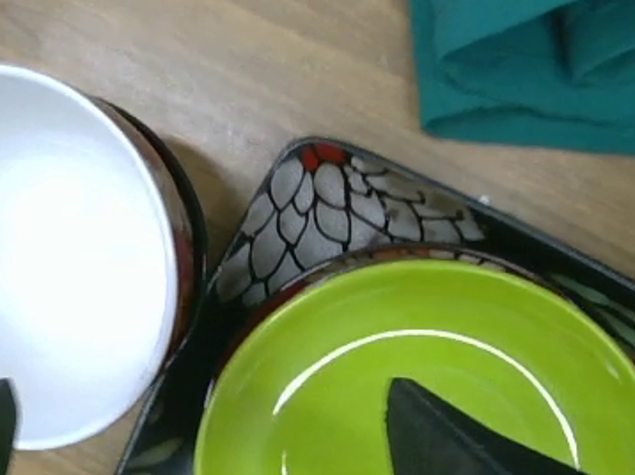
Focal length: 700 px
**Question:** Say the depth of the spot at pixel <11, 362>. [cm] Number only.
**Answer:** 21.4

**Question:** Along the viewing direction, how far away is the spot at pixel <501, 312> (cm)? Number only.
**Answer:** 22.8

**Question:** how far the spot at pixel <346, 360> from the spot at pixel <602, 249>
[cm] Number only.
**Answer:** 11.2

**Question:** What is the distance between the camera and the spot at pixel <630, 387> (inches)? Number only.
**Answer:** 8.8

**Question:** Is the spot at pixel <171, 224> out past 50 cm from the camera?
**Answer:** no

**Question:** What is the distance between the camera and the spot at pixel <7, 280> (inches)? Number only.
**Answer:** 8.7

